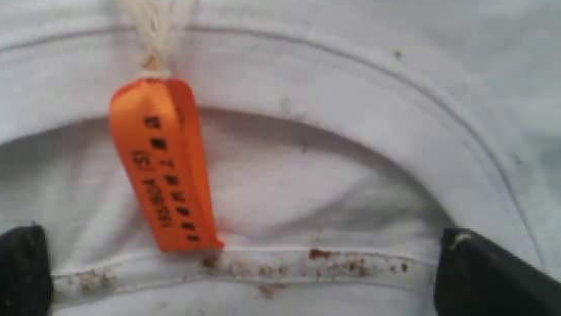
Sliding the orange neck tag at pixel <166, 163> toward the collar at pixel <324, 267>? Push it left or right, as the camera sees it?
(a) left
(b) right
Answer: (b)
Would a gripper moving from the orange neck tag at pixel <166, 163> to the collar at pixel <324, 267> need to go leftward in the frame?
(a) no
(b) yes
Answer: (a)
